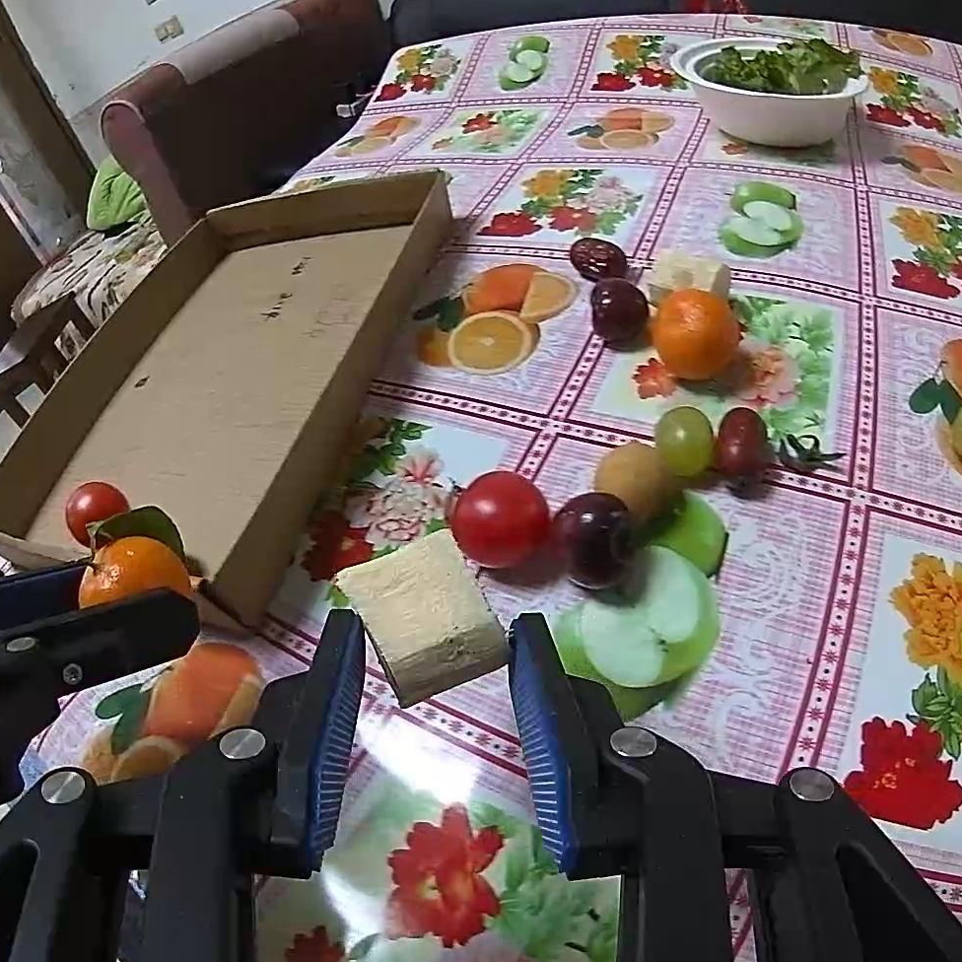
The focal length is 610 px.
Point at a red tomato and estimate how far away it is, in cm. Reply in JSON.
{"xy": [501, 521], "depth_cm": 18.8}
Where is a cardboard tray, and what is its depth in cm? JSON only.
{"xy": [216, 396], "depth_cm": 31.6}
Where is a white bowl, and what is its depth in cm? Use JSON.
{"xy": [786, 120], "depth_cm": 29.7}
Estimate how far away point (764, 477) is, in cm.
19.2
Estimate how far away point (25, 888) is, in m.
0.05
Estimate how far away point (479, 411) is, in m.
0.26
